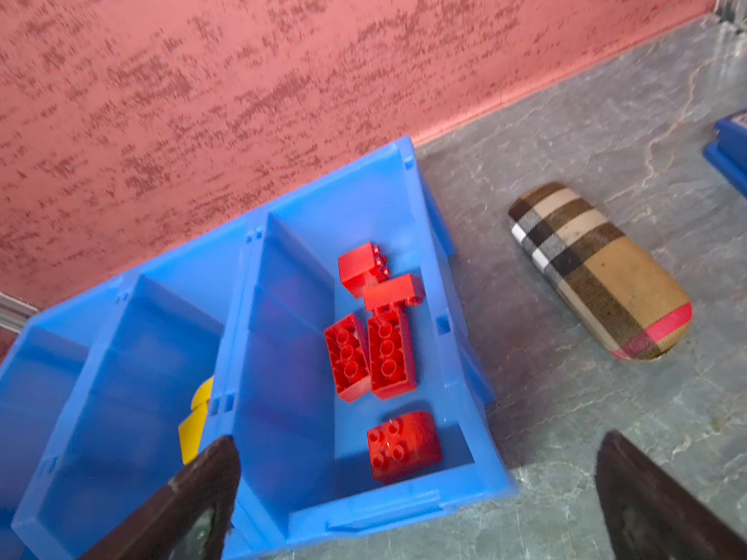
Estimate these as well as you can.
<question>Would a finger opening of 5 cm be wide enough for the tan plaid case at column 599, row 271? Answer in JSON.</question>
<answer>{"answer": false}</answer>
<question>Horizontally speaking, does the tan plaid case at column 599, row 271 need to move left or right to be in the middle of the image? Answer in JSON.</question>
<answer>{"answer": "left"}</answer>
